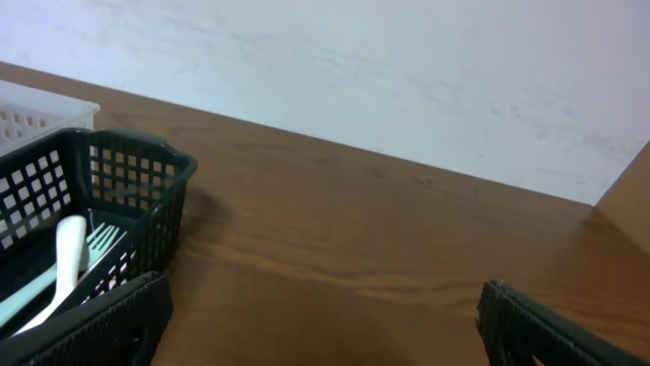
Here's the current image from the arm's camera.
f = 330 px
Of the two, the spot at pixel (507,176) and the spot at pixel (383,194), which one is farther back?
The spot at pixel (507,176).
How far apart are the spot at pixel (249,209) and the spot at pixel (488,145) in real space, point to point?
43.7 cm.
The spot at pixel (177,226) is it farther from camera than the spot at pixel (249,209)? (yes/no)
No.
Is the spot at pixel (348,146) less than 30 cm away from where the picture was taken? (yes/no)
No.
